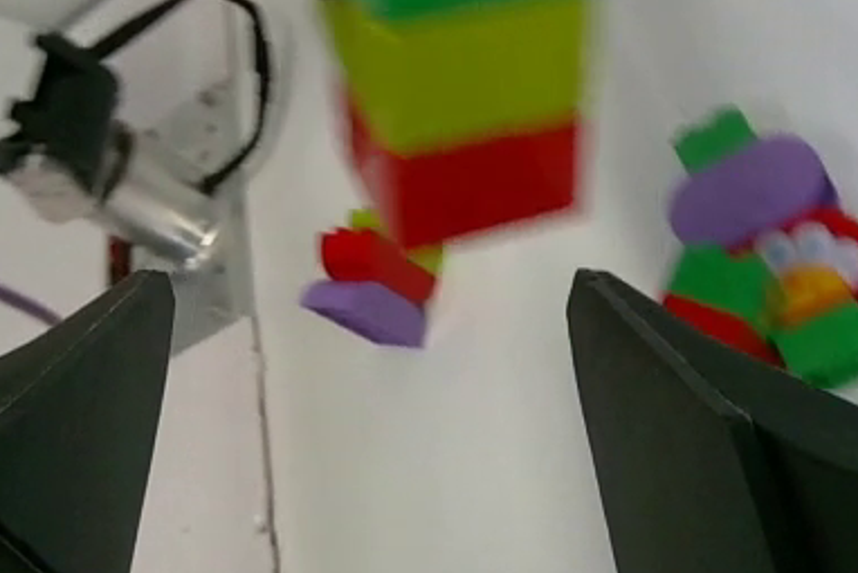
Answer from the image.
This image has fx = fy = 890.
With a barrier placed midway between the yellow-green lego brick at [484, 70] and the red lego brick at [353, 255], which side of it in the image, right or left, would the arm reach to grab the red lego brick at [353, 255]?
Left.

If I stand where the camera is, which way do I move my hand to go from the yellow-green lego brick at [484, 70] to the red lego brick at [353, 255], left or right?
Left.

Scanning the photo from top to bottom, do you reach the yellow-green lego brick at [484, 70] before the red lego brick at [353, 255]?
Yes.

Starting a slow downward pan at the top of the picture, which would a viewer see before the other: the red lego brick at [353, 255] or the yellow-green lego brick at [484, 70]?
The yellow-green lego brick.

